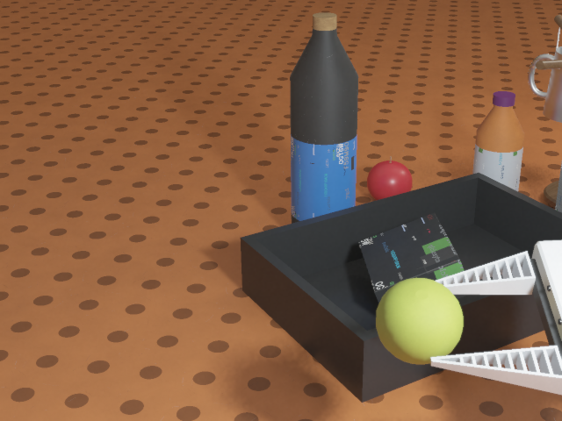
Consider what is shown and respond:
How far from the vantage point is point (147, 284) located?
1104mm

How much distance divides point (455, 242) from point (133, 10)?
1.612 m

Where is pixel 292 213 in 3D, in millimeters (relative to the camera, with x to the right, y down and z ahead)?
(16, 4, 1186)

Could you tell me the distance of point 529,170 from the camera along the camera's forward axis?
1419 millimetres

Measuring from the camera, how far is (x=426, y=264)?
99.6 cm

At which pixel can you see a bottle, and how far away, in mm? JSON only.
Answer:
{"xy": [323, 124], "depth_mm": 1098}

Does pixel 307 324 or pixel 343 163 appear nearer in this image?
pixel 307 324

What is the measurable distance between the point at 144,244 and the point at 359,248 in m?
0.299

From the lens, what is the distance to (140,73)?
6.396 ft

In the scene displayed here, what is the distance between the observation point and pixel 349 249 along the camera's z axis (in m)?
1.135

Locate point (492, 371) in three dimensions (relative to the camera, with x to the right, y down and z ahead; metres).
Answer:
(0.159, 0.121, 0.654)

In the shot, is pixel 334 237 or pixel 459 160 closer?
pixel 334 237

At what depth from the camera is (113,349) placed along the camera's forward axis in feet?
3.200

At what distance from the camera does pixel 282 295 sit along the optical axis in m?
0.989

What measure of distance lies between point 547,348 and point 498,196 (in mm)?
545

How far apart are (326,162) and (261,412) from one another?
14.62 inches

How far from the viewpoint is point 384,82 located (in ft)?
6.120

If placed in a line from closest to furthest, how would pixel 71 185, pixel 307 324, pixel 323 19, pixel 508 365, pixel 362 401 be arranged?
pixel 508 365 < pixel 362 401 < pixel 307 324 < pixel 323 19 < pixel 71 185
